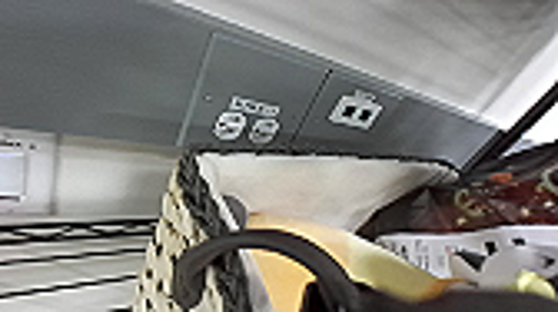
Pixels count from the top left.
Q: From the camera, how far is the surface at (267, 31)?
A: 0.305 m.
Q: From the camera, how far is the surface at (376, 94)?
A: 0.363 m.
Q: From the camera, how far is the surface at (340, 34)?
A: 0.342 m.
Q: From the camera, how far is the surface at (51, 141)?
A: 0.297 m.
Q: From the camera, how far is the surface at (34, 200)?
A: 0.333 m.
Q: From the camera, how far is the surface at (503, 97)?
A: 0.566 m.
